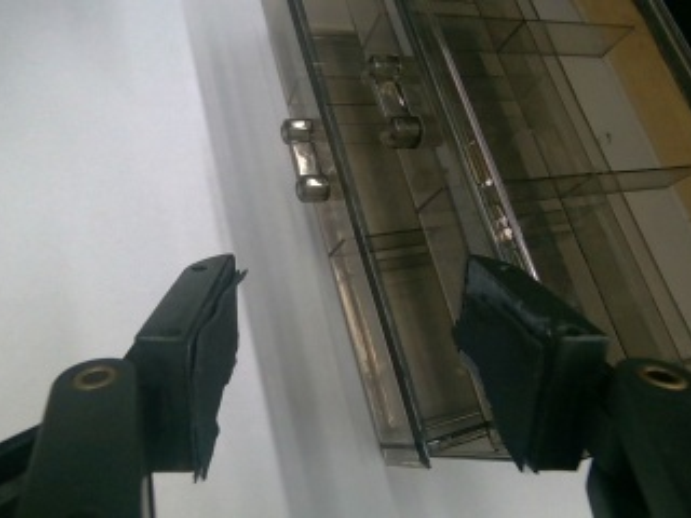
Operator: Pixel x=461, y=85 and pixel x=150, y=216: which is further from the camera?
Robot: I think pixel x=150, y=216.
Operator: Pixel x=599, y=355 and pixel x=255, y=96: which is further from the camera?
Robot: I think pixel x=255, y=96.
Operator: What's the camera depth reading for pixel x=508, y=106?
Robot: It's 201 mm away.
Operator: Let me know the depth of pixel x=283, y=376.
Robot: Depth: 200 mm.
